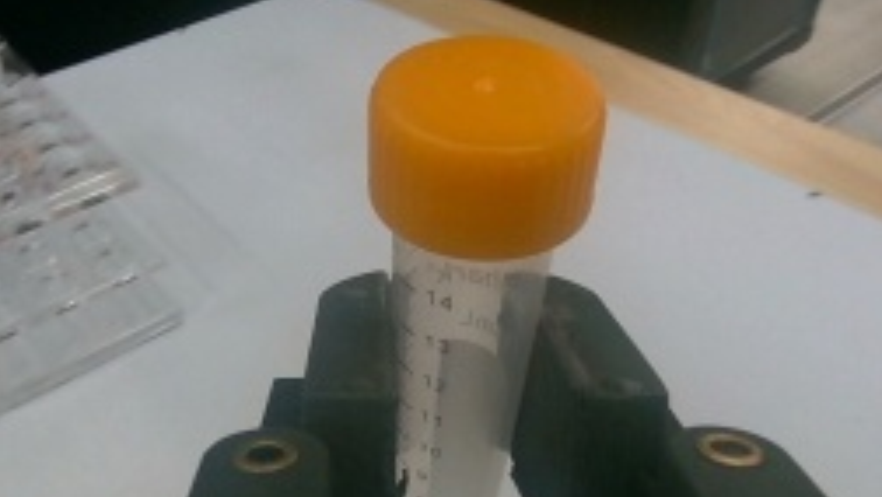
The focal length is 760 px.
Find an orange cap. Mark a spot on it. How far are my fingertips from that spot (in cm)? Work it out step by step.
Where the fingertips would meet: at (458, 390), depth ≈ 11.2 cm
Orange cap: at (484, 106), depth ≈ 6.1 cm
Forward = object depth - fingertip depth = 6.1 - 11.2 = -5.1 cm
Right of the fingertips ≈ -0.2 cm
Down from the fingertips ≈ -2.6 cm
Distance = √(forward² + right² + down²) = √((-5.1)² + (-0.2)² + (-2.6)²) = 5.7 cm
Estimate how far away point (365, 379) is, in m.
0.078
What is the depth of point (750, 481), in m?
0.069
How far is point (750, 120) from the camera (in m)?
0.457
